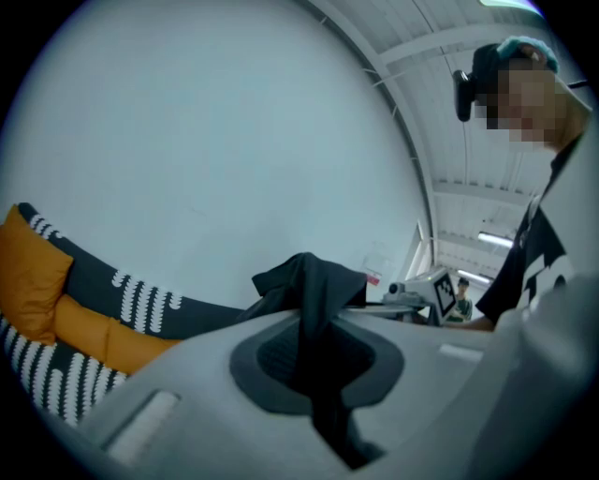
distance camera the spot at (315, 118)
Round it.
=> Looks like 64cm.
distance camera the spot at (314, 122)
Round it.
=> Looks like 64cm.
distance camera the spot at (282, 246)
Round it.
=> Looks like 70cm.
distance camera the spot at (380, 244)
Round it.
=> Looks like 116cm.
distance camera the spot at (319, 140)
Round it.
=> Looks like 69cm.
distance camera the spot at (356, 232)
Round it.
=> Looks like 102cm.
